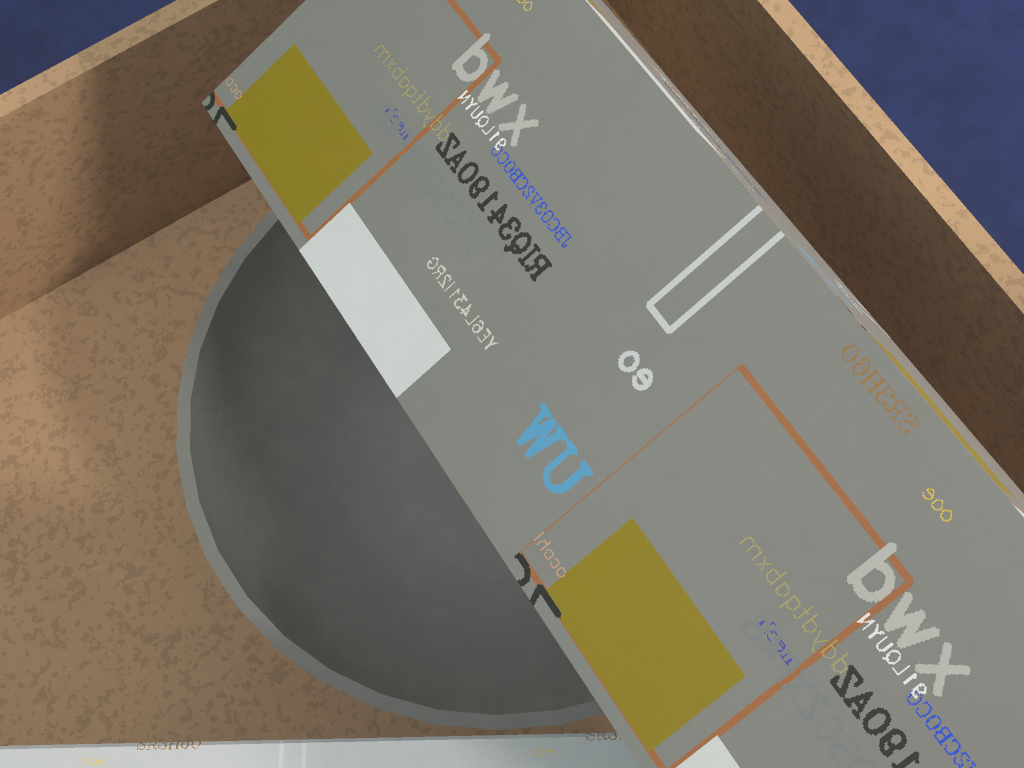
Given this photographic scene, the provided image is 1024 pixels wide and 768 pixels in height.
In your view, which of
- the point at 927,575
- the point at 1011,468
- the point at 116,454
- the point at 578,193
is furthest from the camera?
the point at 116,454

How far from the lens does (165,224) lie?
17.05 inches

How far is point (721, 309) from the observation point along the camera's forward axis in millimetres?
258

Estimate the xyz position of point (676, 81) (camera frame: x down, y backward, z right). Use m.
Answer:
(-0.081, -0.437, 0.044)

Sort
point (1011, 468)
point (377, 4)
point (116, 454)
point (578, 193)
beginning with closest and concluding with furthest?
point (578, 193) < point (377, 4) < point (1011, 468) < point (116, 454)

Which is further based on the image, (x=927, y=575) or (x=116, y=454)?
(x=116, y=454)

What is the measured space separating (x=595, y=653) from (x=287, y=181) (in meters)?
0.107

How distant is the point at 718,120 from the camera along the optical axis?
1.393 ft

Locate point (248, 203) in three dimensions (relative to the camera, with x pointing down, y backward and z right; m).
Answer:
(-0.048, -0.435, -0.070)

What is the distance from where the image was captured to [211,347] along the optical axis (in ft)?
1.215

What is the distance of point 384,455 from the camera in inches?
15.72

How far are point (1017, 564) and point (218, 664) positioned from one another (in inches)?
8.43

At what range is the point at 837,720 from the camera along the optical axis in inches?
9.33

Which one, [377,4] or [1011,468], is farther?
[1011,468]

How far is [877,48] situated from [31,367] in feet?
0.788

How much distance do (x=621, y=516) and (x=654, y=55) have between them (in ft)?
0.704

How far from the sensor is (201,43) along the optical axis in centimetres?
38.2

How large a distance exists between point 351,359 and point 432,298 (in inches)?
4.83

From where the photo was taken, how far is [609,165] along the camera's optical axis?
0.894ft

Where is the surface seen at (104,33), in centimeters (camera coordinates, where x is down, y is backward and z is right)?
(-9.9, -46.4, -11.6)

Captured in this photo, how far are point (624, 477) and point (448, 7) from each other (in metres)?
0.094

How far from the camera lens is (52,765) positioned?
30.5cm

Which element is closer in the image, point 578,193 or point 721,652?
point 721,652
